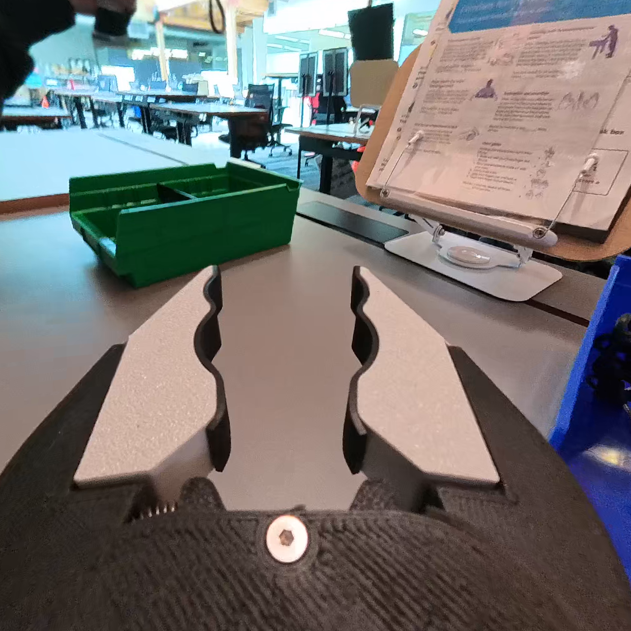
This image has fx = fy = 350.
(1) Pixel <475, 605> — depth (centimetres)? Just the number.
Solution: 4.7
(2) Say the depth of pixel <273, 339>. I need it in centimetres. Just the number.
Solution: 36.1
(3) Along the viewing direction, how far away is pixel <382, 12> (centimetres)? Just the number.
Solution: 163.0
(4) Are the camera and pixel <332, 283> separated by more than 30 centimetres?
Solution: Yes
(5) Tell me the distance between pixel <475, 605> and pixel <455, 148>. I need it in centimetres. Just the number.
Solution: 49.9
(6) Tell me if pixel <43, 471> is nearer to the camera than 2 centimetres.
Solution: No
